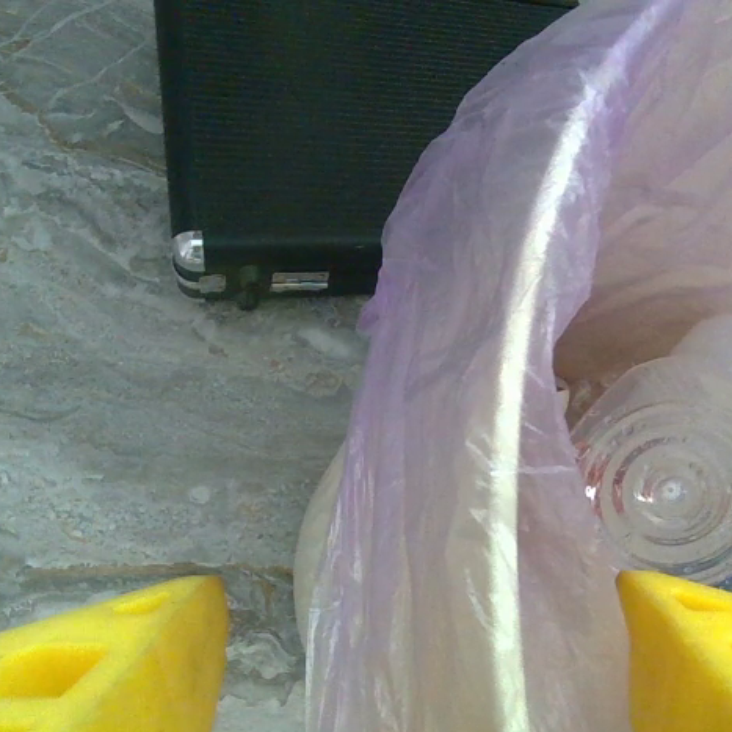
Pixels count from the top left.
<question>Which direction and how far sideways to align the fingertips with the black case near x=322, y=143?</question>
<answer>52 mm to the left</answer>
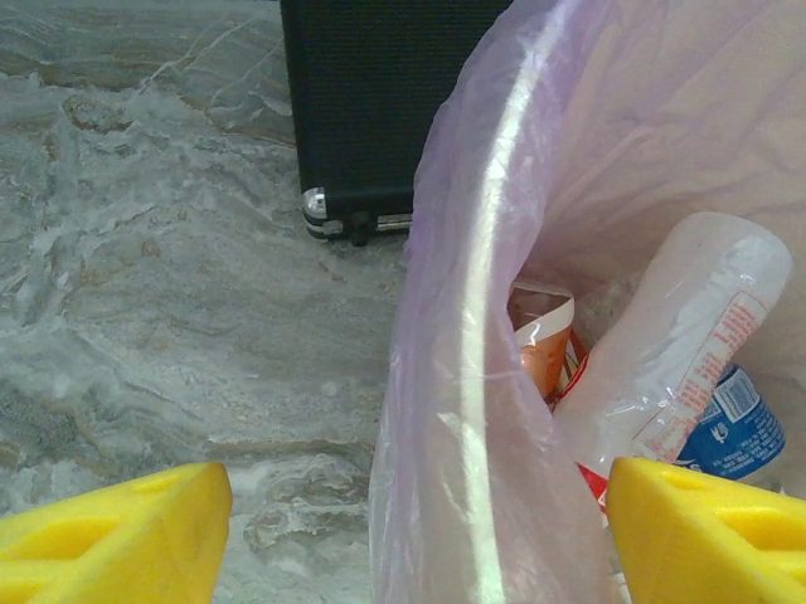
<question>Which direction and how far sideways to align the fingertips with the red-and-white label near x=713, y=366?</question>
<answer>132 mm to the right</answer>
